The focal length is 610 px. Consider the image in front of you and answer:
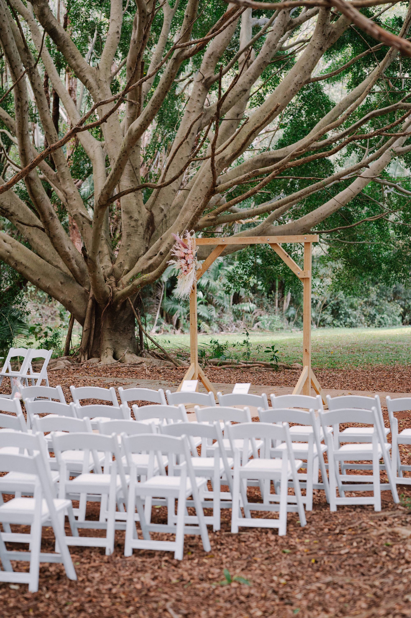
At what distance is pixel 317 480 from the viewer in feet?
17.0

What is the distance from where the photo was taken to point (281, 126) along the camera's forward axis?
539 inches

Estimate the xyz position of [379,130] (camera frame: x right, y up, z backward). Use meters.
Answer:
(2.16, 2.21, -7.59)

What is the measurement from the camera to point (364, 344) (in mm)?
22953

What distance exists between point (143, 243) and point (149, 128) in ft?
30.4

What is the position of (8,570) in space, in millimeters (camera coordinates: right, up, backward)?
(-1166, -1552, -3631)

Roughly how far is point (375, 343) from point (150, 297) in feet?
36.7

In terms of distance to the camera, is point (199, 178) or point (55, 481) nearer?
point (55, 481)

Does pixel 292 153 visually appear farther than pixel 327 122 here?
No

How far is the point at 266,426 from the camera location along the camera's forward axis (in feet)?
13.7

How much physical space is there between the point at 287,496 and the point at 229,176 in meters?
8.41

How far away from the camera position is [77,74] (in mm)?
12000

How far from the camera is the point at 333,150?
296 inches

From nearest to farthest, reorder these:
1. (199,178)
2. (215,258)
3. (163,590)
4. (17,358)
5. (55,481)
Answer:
(163,590)
(55,481)
(215,258)
(199,178)
(17,358)

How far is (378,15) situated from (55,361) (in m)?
9.71

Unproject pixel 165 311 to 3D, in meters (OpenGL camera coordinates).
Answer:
(-2.01, -0.15, -31.12)

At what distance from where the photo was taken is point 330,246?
1758cm

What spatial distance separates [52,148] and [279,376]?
8627mm

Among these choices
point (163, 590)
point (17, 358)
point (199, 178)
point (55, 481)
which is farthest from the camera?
point (17, 358)

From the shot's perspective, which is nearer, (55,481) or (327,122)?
(55,481)

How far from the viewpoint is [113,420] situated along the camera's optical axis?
439 cm

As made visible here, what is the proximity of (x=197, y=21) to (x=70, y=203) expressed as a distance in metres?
5.17

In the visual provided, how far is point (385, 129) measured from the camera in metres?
7.72
